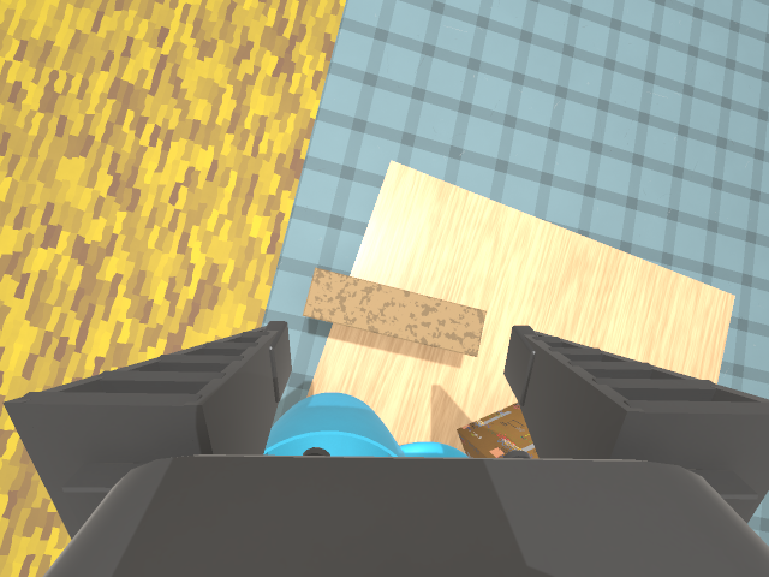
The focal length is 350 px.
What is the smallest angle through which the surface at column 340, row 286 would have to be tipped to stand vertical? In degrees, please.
90°
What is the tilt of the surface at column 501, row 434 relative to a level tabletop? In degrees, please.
90°
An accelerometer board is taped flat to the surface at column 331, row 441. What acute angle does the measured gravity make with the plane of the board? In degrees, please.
90°
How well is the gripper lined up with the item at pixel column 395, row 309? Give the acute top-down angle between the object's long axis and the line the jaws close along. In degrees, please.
12°
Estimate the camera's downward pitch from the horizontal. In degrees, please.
81°
